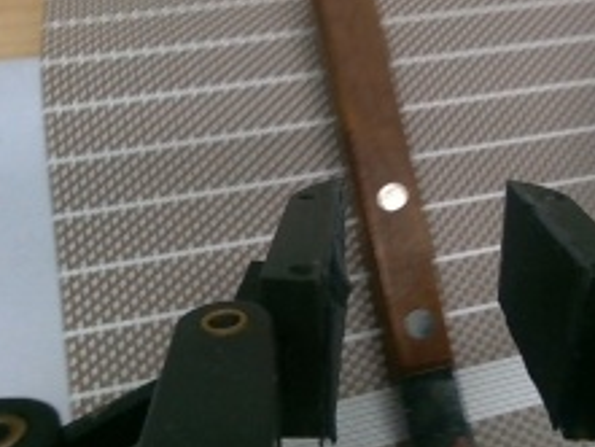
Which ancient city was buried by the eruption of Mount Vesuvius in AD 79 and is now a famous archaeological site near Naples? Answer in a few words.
Pompeii
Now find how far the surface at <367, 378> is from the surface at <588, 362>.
approx. 2.4 in
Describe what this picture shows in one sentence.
A black gripper is positioned over a brown wooden handle with round metal rivets, lying on a woven mat with pale stripes.
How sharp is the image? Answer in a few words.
Somewhat soft and blurry
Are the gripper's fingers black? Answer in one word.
Yes
